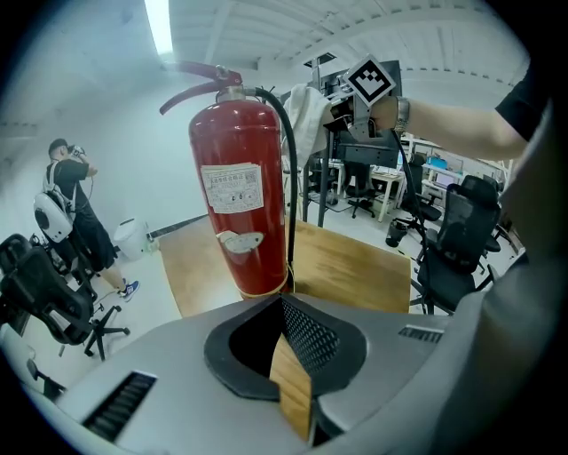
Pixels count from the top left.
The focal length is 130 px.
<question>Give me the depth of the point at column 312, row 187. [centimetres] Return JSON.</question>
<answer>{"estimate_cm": 319.3}</answer>
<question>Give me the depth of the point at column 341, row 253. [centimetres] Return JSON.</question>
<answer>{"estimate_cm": 44.5}</answer>
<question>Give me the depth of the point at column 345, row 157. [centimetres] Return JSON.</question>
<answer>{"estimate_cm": 83.4}</answer>
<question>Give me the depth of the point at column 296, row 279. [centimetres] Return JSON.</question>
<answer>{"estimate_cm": 36.9}</answer>
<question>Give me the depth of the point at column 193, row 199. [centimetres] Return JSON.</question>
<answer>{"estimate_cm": 209.8}</answer>
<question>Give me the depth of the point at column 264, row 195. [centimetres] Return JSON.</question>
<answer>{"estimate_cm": 16.6}</answer>
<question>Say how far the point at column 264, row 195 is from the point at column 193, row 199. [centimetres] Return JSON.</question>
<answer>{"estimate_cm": 245.8}</answer>
